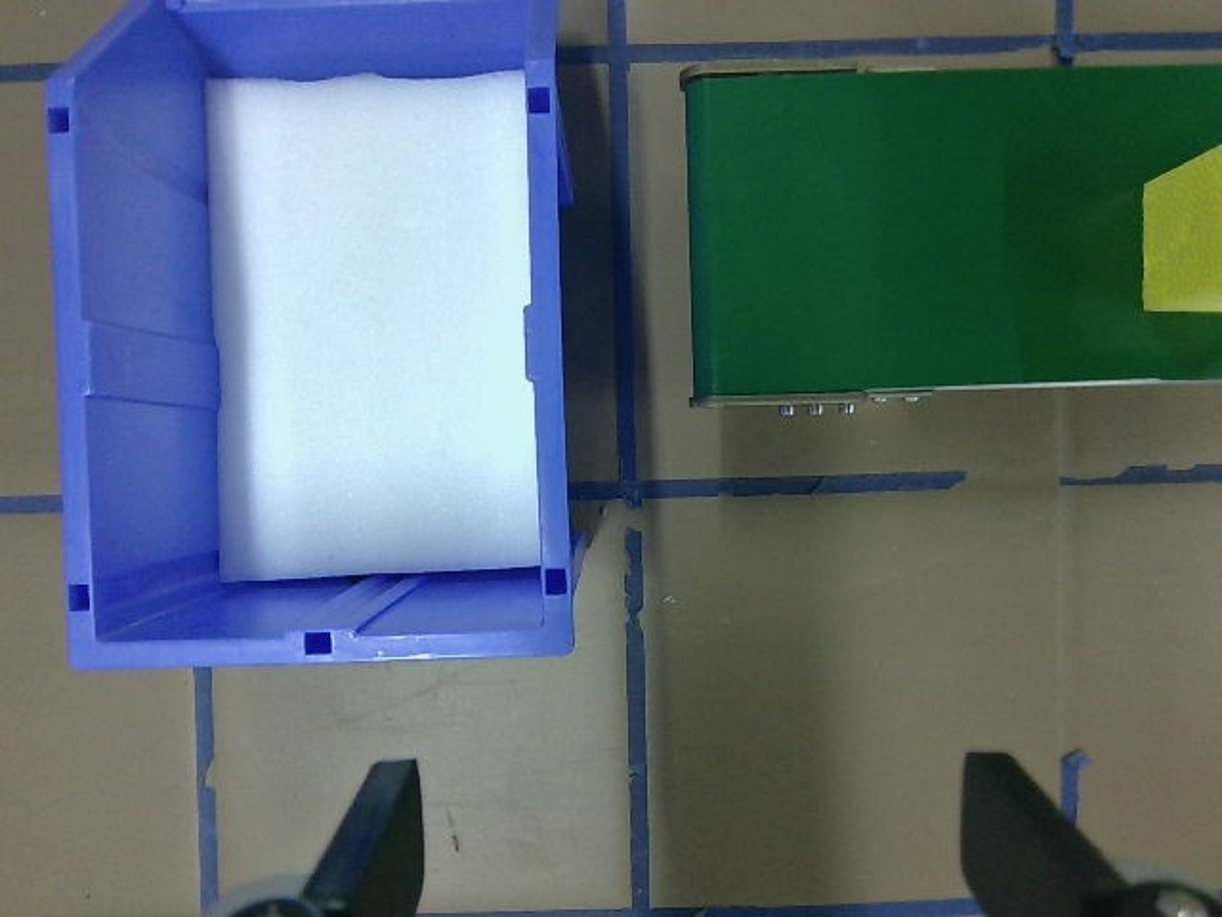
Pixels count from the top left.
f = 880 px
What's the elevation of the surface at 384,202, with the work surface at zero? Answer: Measured up from the work surface, the surface at 384,202 is at 32 mm.
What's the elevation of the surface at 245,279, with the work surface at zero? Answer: Measured up from the work surface, the surface at 245,279 is at 34 mm.
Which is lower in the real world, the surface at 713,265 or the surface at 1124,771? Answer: Of the surface at 713,265 and the surface at 1124,771, the surface at 1124,771 is lower.
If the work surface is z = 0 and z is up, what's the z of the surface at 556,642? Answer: Measured up from the work surface, the surface at 556,642 is at 138 mm.
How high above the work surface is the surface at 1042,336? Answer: Measured up from the work surface, the surface at 1042,336 is at 74 mm.
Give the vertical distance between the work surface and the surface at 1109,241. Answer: The surface at 1109,241 is 72 mm above the work surface.
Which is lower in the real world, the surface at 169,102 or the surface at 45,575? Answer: Of the surface at 169,102 and the surface at 45,575, the surface at 45,575 is lower.
